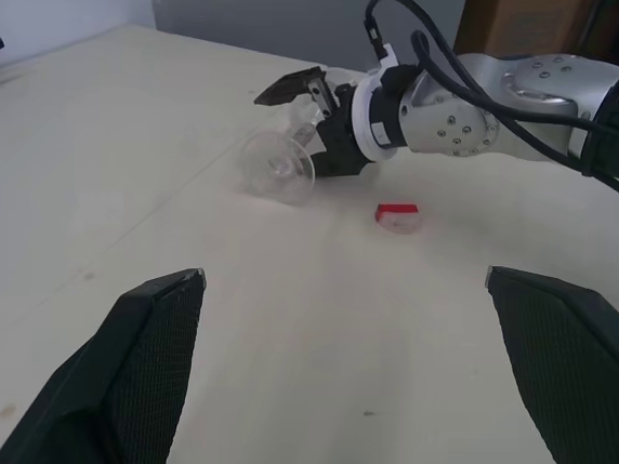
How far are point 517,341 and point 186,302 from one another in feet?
0.232

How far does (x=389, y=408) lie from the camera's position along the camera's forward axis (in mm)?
231

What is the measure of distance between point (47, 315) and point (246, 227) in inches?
5.86

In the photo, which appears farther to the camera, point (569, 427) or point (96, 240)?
point (96, 240)

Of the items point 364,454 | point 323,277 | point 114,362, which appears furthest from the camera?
point 323,277

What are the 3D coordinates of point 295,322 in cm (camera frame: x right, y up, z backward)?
(-0.9, -5.8, -27.2)

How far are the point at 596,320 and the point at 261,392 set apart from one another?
7.68 inches

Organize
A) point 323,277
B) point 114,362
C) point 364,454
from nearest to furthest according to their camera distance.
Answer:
point 114,362 < point 364,454 < point 323,277

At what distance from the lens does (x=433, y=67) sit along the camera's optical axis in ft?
0.851

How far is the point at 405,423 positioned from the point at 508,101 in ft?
0.647

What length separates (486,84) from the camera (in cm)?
26.4

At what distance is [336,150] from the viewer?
354mm

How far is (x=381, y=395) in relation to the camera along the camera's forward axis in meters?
0.236

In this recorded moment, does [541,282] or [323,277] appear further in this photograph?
[323,277]

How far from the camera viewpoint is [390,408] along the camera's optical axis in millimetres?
231

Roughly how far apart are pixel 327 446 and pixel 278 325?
8.1 cm

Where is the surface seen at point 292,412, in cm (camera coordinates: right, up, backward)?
(-0.9, -9.7, -22.5)

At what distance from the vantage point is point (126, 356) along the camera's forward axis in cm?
6.4

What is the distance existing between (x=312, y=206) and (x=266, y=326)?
5.13 inches

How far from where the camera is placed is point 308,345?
25.9 centimetres

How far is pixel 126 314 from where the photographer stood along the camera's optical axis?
0.072m

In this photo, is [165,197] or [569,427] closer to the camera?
[569,427]

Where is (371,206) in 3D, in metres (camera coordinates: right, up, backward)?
(0.054, 0.023, -0.374)
